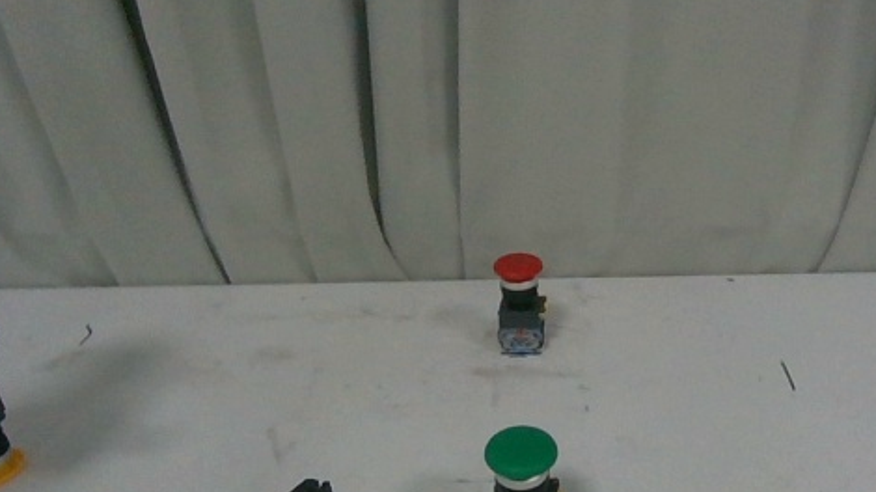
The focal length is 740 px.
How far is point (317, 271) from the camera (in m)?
0.704
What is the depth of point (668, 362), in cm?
58.6
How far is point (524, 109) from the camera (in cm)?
59.9
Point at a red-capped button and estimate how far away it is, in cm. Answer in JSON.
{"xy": [515, 269], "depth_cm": 57.0}
